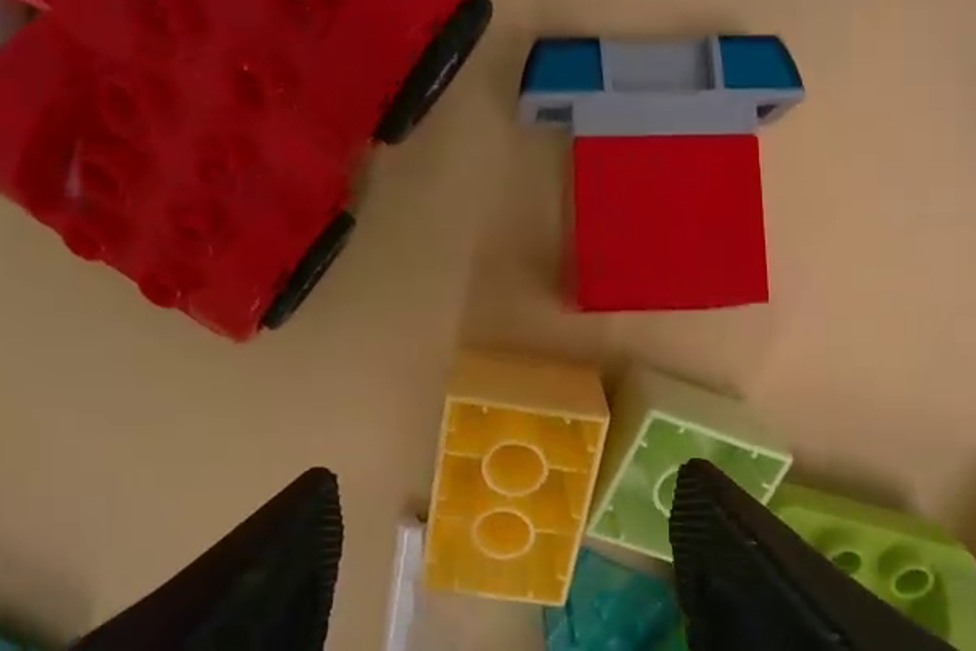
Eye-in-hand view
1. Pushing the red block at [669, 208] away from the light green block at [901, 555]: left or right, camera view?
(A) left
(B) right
A
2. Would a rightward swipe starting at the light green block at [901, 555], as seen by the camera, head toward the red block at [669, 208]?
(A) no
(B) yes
A
